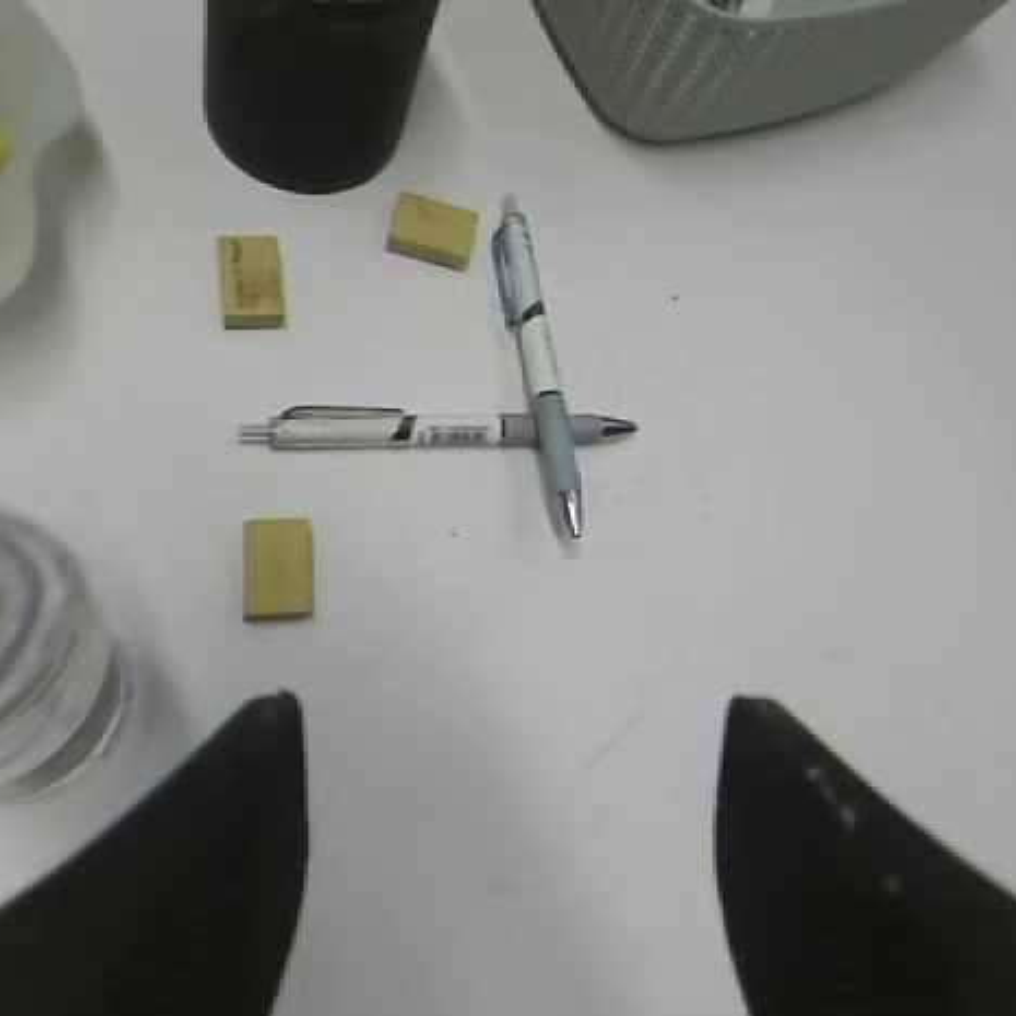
Operator: How long is the tan eraser at (276, 566) physically?
Robot: approx. 34mm
Operator: Planning a pinch grasp on the tan eraser at (276, 566): how wide is it?
Robot: approx. 22mm
Operator: Could you check which is nearer to the camera, the white worktop at (883, 503) or the pale green plate at (29, 134)?
Robot: the pale green plate
